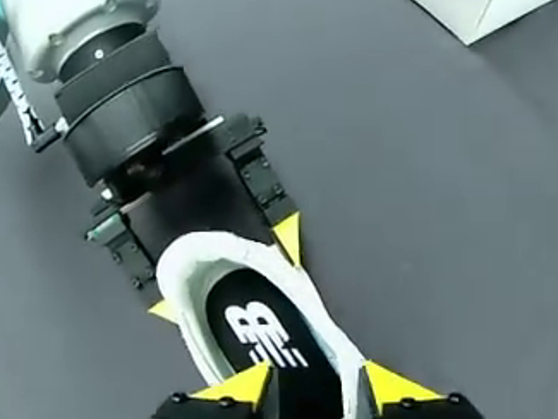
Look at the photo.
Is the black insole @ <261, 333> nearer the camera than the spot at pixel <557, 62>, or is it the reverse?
Looking at the black insole @ <261, 333> and the spot at pixel <557, 62>, what sits nearer the lens is the black insole @ <261, 333>.
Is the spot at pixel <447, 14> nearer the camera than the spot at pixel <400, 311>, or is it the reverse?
Looking at the spot at pixel <447, 14> and the spot at pixel <400, 311>, what sits nearer the lens is the spot at pixel <400, 311>.
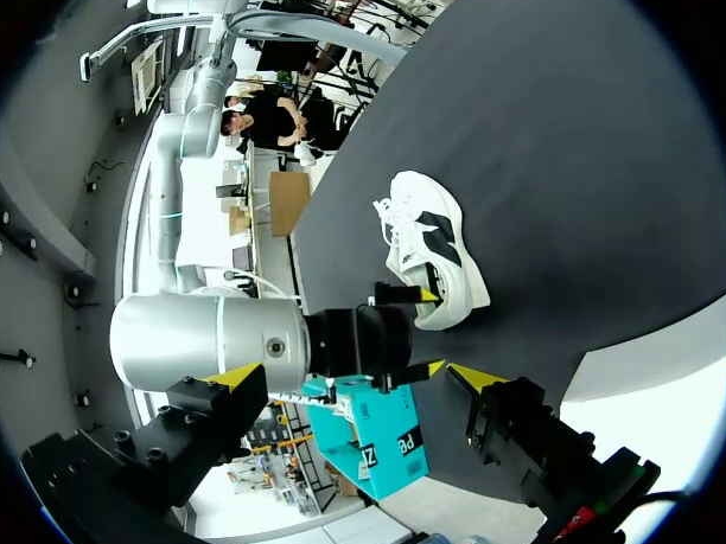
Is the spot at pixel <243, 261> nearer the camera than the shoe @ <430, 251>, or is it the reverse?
Looking at the spot at pixel <243, 261> and the shoe @ <430, 251>, what sits nearer the lens is the shoe @ <430, 251>.
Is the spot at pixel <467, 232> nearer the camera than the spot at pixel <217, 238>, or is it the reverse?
Looking at the spot at pixel <467, 232> and the spot at pixel <217, 238>, what sits nearer the lens is the spot at pixel <467, 232>.
